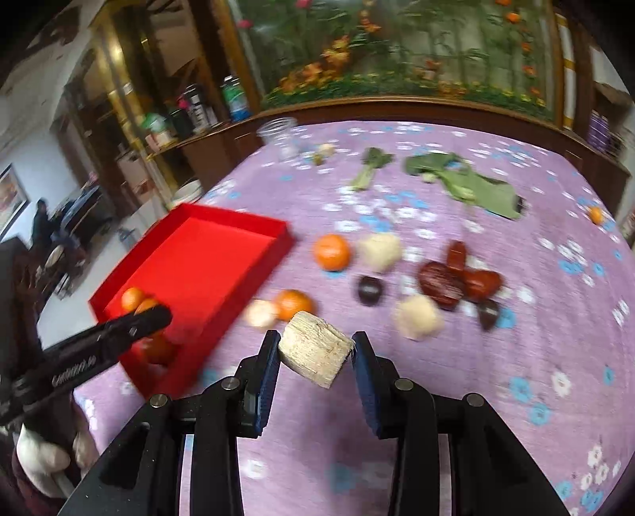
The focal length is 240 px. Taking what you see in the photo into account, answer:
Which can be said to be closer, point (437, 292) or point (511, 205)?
point (437, 292)

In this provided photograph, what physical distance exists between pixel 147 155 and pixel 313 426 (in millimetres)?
2256

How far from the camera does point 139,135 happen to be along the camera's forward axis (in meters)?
1.433

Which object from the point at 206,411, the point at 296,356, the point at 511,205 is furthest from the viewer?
the point at 511,205

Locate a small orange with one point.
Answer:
(596,214)

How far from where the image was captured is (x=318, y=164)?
1.396 feet

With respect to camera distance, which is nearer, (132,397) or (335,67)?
(132,397)

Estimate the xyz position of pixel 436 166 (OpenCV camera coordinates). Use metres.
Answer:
(0.196, -0.172, 0.326)

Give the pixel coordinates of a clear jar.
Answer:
[280,137]

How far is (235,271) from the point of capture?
0.899ft

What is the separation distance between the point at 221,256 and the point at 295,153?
31.3cm

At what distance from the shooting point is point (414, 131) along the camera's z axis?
481mm

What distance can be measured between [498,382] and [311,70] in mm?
1450

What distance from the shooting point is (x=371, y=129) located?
53.6cm

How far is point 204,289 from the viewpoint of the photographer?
0.865 ft

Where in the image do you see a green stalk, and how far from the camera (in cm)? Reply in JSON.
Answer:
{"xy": [369, 170], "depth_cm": 36.4}

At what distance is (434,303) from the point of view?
18.6 cm

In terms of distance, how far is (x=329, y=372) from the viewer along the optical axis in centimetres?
10.0

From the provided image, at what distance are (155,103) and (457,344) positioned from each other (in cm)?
239.2

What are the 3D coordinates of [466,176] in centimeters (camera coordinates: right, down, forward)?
(22.1, -14.1, 28.2)
